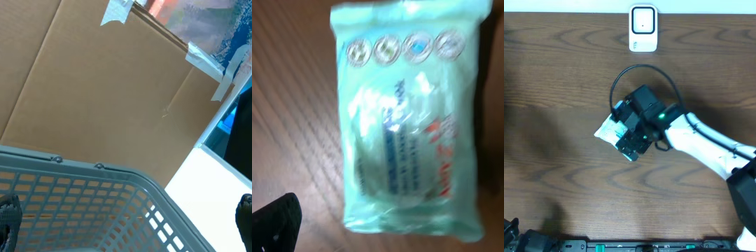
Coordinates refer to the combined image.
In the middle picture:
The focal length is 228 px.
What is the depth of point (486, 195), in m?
0.138
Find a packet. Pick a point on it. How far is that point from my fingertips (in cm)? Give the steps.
Where the fingertips would meet: at (408, 208), depth ≈ 9.5 cm
Packet: at (407, 120), depth ≈ 10.8 cm
Forward = object depth - fingertip depth = 10.8 - 9.5 = 1.3 cm
Right of the fingertips ≈ 0.0 cm
Down from the fingertips ≈ -3.7 cm
Straight-line distance = sqrt(forward^2 + right^2 + down^2) = sqrt(1.3^2 + 0.0^2 + (-3.7)^2) = 3.9 cm
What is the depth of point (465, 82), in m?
0.108
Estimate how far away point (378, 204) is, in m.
0.119
